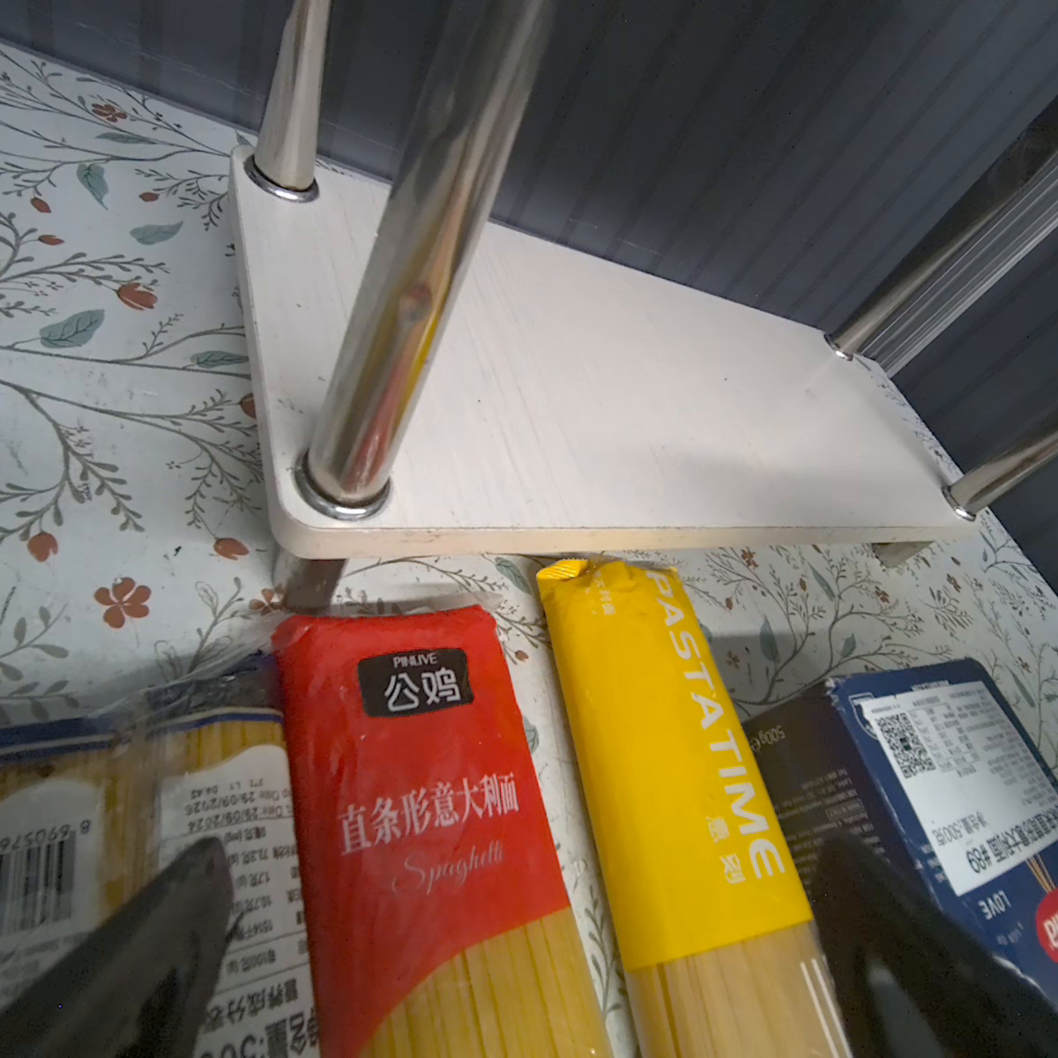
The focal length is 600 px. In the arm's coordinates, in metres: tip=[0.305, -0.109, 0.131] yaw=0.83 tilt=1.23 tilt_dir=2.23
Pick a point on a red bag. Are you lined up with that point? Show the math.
Red bag: pixel (426, 805)
Where the gripper would land, going straight down: (367, 963)
Error right in the image ≈ 0.009 m
Error up in the image ≈ 0.037 m
Image right, in the arm's axes = (cos(yaw), sin(yaw)) = (cos(0.83), sin(0.83)) = (0.675, 0.738)
Image up, in the arm's axes = (-sin(yaw), cos(yaw)) = (-0.738, 0.675)
Move = error right × image right + error up × image up = 0.009 × (0.675, 0.738) + 0.037 × (-0.738, 0.675) = (-0.021, 0.032) m
New position = tip + move = (0.305, -0.109) + (-0.021, 0.032) = (0.284, -0.077) m
Distance to move = √((-0.021)² + 0.032²) = 0.038 m
Lined up (within 0.02 m)? 0.038 ≥ 0.02, so no
